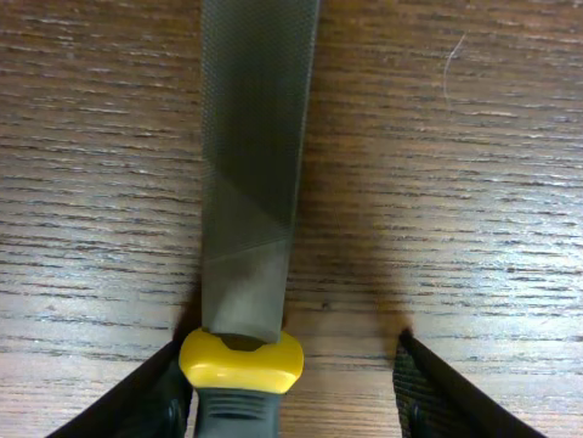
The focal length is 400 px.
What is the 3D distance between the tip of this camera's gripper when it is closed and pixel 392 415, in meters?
0.035

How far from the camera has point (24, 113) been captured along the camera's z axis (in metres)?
0.068

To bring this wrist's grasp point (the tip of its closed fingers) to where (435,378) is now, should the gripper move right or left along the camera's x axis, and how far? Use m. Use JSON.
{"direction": "right", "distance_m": 0.026}

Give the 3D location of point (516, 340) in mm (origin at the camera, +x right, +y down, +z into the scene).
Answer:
(53, 29, 92)

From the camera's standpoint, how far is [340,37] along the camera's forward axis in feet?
0.201

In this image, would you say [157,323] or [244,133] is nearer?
[244,133]

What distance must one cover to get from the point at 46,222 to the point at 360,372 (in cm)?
7.8

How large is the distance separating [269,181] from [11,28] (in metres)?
0.047

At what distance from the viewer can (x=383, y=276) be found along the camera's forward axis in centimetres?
8.4

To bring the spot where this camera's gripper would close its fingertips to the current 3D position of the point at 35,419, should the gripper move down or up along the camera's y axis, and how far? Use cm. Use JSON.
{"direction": "down", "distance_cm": 2.1}

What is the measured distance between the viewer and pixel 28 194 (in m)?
0.075

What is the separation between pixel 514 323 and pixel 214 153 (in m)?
0.076

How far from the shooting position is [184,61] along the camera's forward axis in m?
0.064

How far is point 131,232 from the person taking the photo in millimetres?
79

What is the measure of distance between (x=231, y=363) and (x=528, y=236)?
0.216 ft

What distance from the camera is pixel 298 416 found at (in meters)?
0.107

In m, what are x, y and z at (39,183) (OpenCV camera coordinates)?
(-0.047, -0.007, 0.074)

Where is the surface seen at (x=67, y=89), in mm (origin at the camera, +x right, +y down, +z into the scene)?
(-37, -22, 66)

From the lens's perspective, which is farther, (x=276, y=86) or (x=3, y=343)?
(x=3, y=343)

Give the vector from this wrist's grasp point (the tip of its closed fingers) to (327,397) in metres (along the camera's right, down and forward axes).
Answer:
(0.009, 0.013, 0.008)

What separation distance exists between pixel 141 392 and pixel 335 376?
0.049 metres

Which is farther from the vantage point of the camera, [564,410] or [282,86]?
[564,410]

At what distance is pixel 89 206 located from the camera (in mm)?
77

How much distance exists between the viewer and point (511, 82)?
0.064 meters

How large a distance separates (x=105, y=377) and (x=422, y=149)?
0.306 ft
